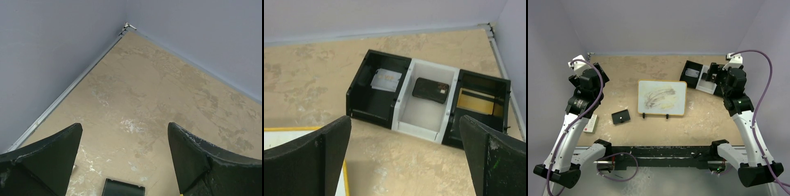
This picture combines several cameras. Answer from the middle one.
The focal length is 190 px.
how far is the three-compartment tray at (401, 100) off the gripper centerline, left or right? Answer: Approximately 0.9 centimeters to the left.
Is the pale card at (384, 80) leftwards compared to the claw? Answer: Yes
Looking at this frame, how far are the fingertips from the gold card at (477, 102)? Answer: It measures 38.3 centimeters.
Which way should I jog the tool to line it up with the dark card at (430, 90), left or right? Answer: The answer is right.
